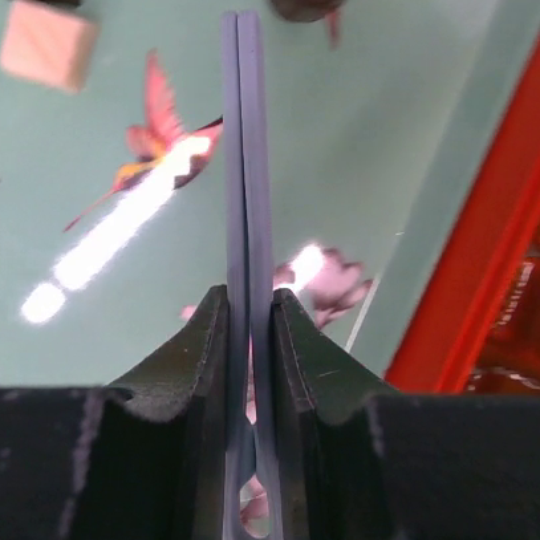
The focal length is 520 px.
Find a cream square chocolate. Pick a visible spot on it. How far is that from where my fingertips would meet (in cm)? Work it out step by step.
Where the fingertips would meet: at (252, 297), depth ≈ 14.9 cm
Cream square chocolate: at (48, 43), depth ≈ 17.5 cm
Forward = object depth − fingertip depth = 17.5 − 14.9 = 2.6 cm
Right of the fingertips ≈ -6.9 cm
Down from the fingertips ≈ -8.3 cm
Distance = √(forward² + right² + down²) = √(2.6² + (-6.9)² + (-8.3)²) = 11.1 cm
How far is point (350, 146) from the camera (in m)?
0.20
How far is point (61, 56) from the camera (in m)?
0.18
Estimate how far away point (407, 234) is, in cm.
20.7
